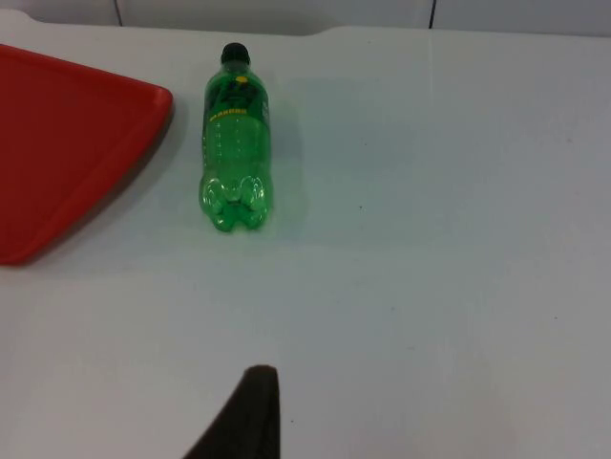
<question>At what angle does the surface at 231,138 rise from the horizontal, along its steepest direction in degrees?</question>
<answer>4 degrees.</answer>
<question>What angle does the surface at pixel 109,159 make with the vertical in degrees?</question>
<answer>69 degrees.</answer>
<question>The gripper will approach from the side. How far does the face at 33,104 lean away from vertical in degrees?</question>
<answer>89 degrees.</answer>
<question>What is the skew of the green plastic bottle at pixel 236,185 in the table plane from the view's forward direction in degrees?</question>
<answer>4 degrees.</answer>
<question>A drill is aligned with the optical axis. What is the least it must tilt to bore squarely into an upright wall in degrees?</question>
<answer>48 degrees.</answer>
